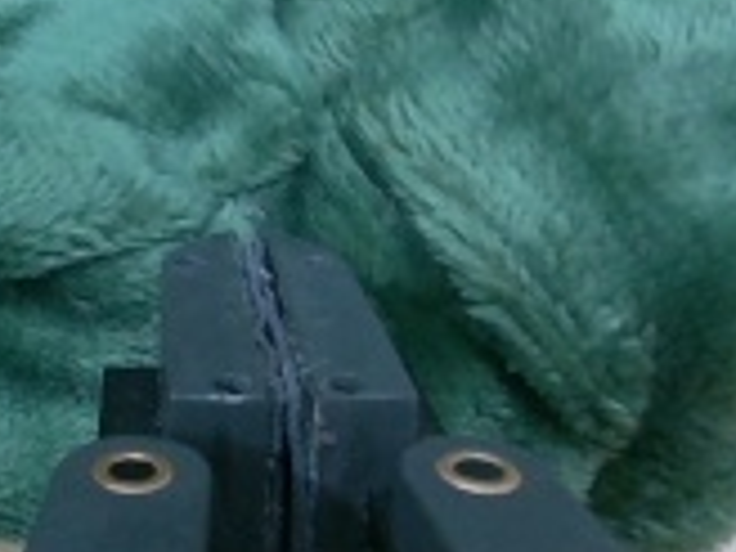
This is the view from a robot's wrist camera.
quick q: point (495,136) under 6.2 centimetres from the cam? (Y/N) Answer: N
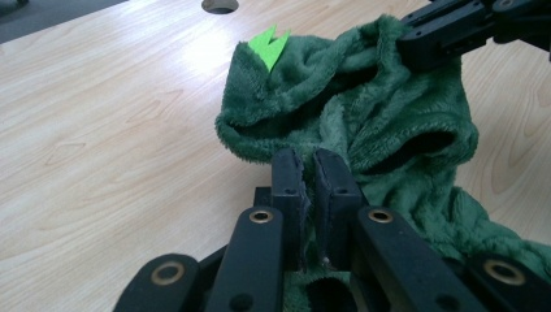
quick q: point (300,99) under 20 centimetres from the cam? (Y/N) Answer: Y
